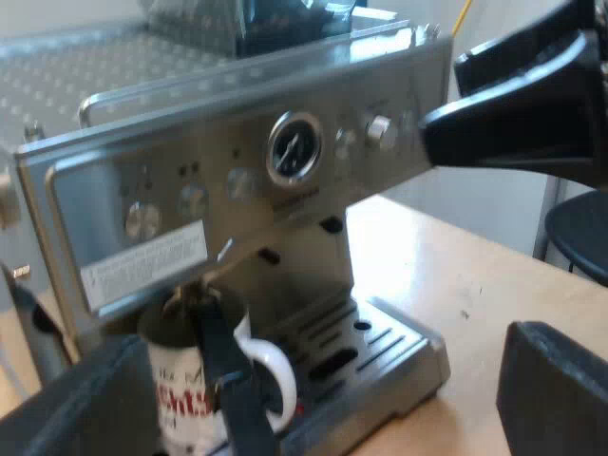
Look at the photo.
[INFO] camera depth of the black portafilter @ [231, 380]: 0.30 m
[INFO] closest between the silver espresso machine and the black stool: the silver espresso machine
